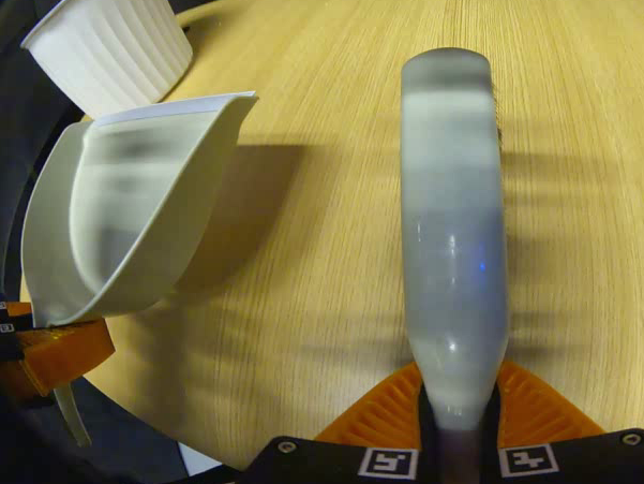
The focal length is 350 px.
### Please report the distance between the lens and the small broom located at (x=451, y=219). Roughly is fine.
Its depth is about 0.10 m.

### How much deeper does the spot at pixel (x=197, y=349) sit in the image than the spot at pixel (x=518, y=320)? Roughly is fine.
Just about 0.06 m.

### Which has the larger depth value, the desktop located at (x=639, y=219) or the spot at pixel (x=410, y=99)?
the desktop located at (x=639, y=219)

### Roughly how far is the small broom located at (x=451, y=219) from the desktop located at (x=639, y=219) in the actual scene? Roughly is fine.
Estimated: 0.14 m.

